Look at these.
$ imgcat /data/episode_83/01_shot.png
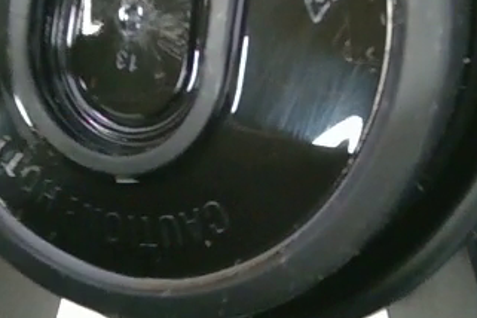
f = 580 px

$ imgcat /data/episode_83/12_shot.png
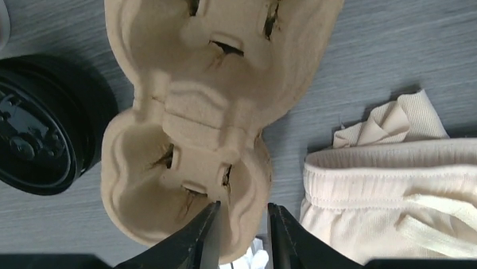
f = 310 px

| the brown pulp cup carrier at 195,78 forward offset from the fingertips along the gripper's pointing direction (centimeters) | 6.0 |
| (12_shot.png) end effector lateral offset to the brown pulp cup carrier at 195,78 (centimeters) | left 2.7 |
